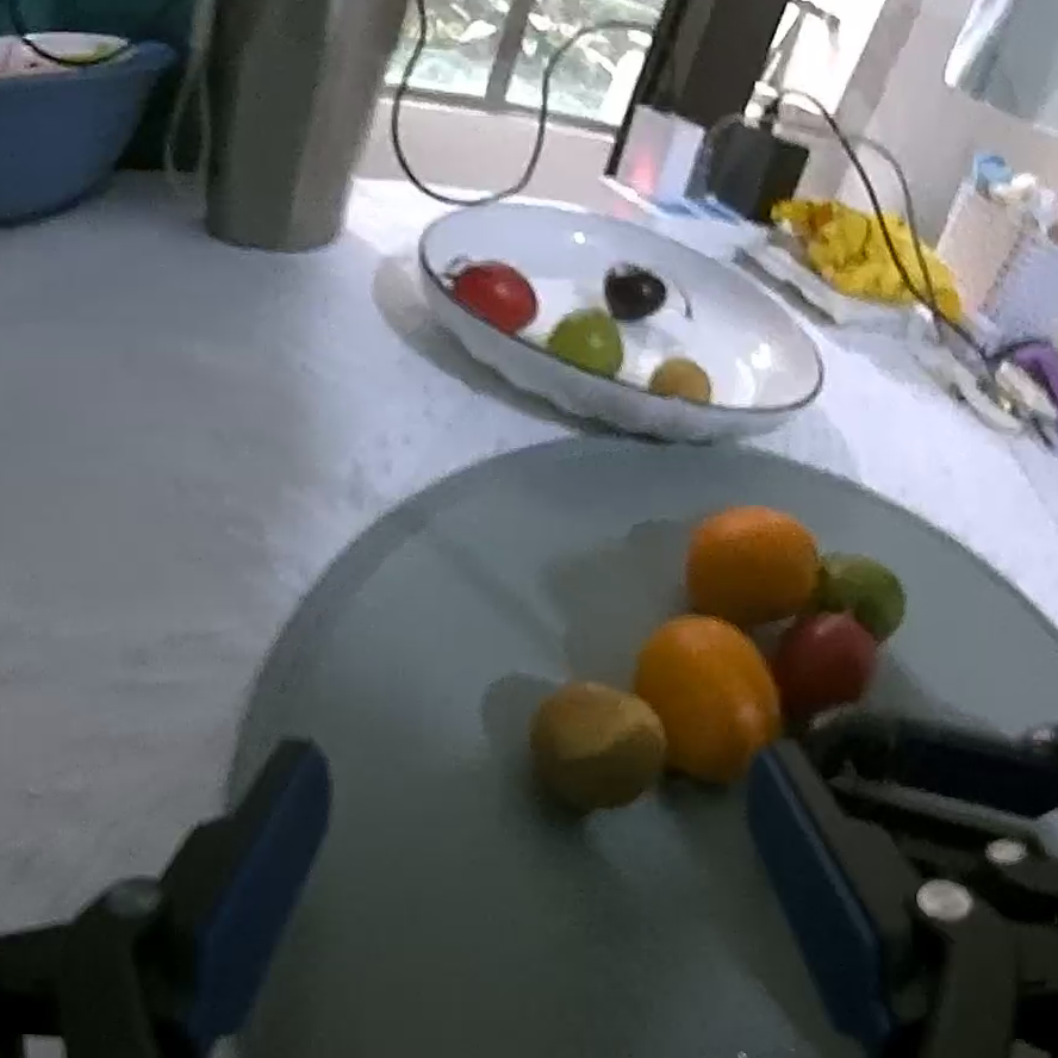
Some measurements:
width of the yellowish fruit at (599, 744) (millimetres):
26
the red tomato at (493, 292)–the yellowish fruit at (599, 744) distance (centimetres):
18.3
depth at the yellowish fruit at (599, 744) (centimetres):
13.6
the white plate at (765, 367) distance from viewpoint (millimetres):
310
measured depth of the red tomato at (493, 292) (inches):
10.1
